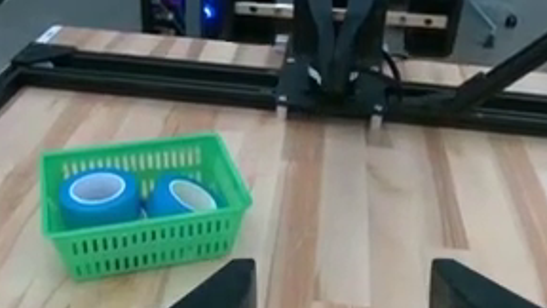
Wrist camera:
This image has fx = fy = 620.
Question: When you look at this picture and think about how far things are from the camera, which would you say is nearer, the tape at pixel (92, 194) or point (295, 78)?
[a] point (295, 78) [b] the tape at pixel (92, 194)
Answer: b

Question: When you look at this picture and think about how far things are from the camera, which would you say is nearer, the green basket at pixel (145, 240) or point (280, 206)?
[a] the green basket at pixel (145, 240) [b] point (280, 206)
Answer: a

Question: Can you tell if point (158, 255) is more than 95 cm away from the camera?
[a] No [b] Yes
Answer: a

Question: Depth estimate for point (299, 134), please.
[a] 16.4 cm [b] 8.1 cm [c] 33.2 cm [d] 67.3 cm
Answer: d

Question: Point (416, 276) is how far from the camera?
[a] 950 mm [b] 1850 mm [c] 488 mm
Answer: c

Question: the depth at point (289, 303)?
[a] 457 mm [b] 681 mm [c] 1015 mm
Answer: a

